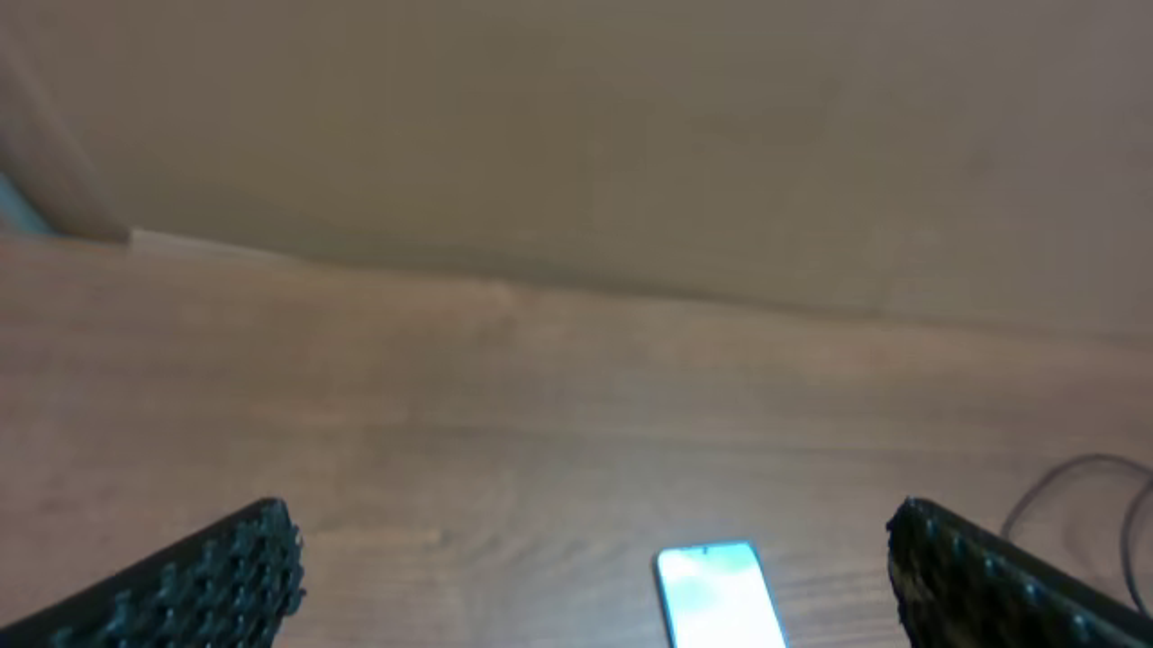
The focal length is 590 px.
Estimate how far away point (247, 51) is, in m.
0.41
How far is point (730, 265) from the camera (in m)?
0.55
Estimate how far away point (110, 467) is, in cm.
42.1
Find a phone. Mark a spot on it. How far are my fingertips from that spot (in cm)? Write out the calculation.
Where the fingertips would meet: at (572, 531), depth ≈ 9.5 cm
Phone: at (710, 576), depth ≈ 40.2 cm
Ahead = object depth − fingertip depth = 40.2 − 9.5 = 30.7 cm
Right of the fingertips ≈ 9.3 cm
Down from the fingertips ≈ 14.0 cm
Straight-line distance = √(ahead² + right² + down²) = √(30.7² + 9.3² + 14.0²) = 35.0 cm
